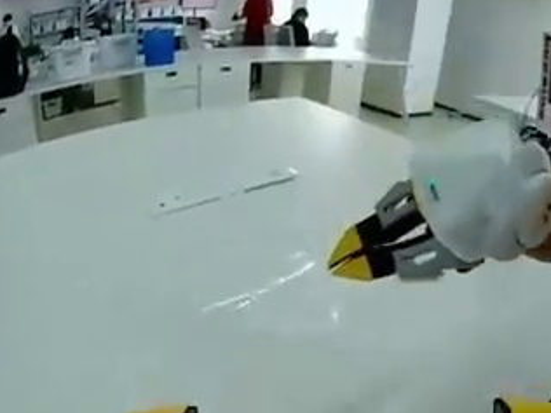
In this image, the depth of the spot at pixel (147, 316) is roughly three hundred ninety-one millimetres.
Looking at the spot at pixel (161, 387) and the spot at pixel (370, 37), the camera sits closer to the spot at pixel (161, 387).
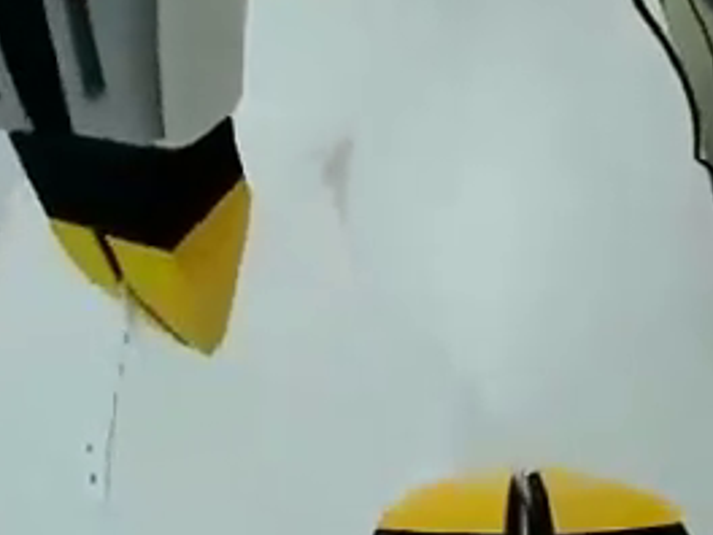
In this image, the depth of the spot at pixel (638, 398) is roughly two hundred ninety-four millimetres.
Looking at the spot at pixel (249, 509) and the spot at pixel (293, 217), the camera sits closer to the spot at pixel (249, 509).
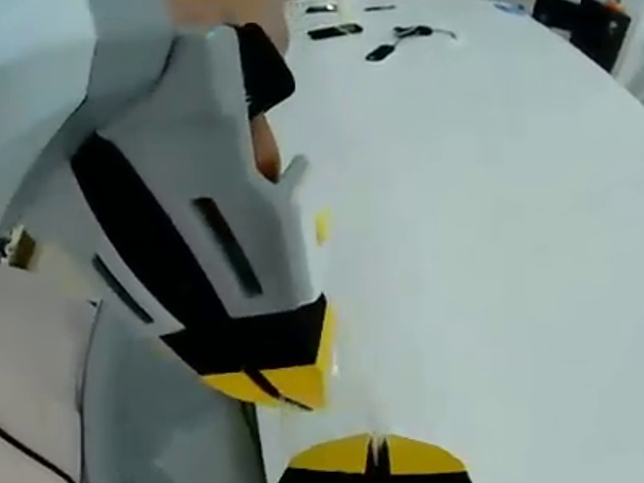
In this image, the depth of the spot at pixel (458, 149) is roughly five hundred forty-nine millimetres.
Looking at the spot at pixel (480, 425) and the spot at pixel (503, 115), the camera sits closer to the spot at pixel (480, 425).
